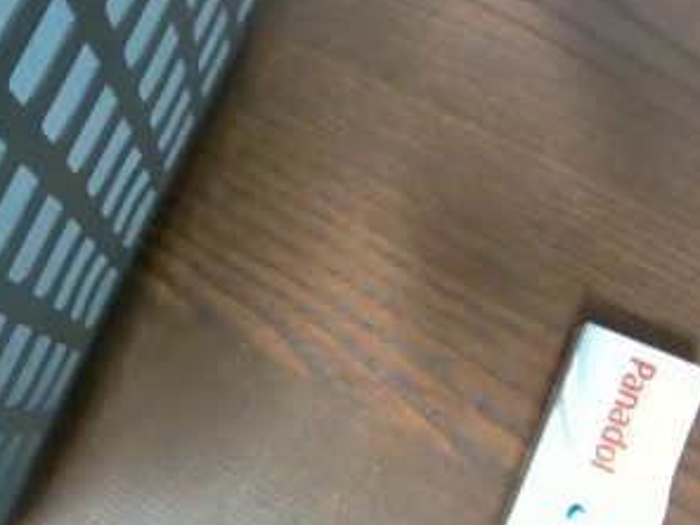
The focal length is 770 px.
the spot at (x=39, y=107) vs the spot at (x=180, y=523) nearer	The spot at (x=39, y=107).
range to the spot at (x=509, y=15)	39.1 centimeters.
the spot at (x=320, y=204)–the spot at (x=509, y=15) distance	13.1 centimeters.
